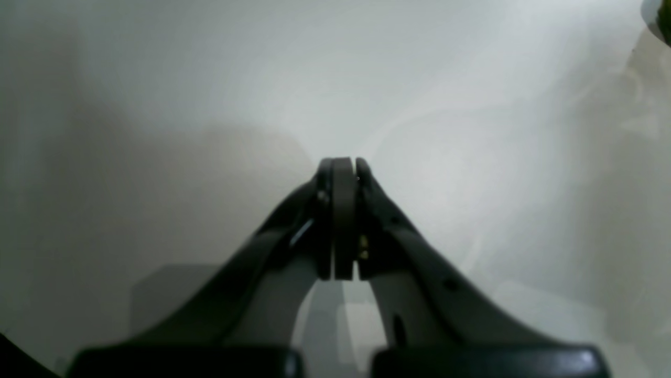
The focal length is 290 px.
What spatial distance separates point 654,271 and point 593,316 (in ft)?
0.11

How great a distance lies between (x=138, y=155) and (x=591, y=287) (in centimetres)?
22.6

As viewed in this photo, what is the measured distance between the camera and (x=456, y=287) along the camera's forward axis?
0.06m

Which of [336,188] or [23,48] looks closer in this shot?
[336,188]

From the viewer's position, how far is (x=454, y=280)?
0.06 meters

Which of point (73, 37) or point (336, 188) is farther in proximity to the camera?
point (73, 37)

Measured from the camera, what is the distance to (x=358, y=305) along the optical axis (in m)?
0.13

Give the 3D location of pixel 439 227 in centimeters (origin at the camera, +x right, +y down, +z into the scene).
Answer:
(4.6, 1.7, 13.3)

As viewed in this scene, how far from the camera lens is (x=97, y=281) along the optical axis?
13.8 cm

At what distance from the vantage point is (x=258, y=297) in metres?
0.06

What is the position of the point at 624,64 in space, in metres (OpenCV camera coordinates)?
(0.141, -0.063, 0.139)

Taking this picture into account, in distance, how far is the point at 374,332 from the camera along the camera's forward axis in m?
0.13

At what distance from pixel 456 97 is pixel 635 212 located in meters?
0.10

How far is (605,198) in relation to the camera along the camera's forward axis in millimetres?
130

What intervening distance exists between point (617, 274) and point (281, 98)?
0.18m

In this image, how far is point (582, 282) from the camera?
125 millimetres

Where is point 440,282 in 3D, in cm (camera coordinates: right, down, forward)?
(2.1, 1.9, 6.1)

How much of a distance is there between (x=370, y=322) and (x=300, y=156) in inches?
3.33

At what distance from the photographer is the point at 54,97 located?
0.16 m

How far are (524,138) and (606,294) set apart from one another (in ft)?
0.26
